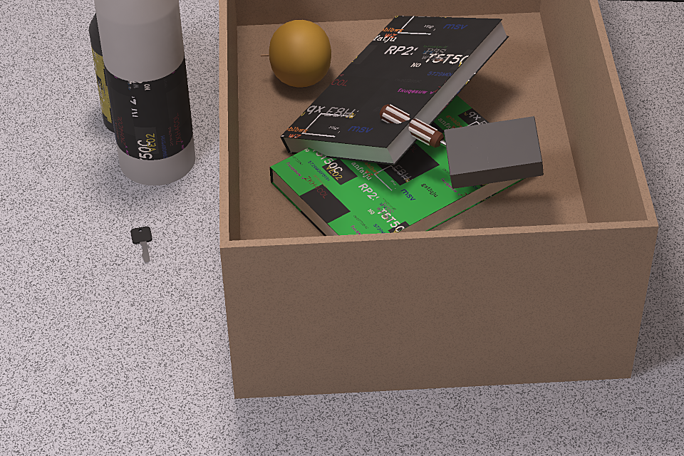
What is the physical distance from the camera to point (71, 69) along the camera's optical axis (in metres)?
1.96

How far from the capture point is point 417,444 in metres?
1.56

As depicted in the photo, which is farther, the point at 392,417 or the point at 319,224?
the point at 319,224

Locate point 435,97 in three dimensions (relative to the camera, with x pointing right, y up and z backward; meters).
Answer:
(0.104, 0.145, -1.776)

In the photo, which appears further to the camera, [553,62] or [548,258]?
[553,62]

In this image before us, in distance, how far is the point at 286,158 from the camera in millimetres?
1805

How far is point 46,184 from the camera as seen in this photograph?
5.974ft

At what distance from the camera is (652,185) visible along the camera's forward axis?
1.81 m

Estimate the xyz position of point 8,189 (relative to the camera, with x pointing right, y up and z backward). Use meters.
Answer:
(-0.380, 0.044, -1.817)

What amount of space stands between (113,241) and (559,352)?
1.675 ft

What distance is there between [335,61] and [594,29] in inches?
15.71

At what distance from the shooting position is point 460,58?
181.0 centimetres

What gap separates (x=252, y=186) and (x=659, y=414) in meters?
0.53

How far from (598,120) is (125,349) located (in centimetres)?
54.7

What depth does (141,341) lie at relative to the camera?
1656 millimetres

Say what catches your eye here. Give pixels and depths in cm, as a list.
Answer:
- box [493,152]: 170.6 cm
- key [142,240]: 175.4 cm

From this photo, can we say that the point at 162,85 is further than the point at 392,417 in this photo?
Yes

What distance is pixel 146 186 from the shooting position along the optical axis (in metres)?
1.82
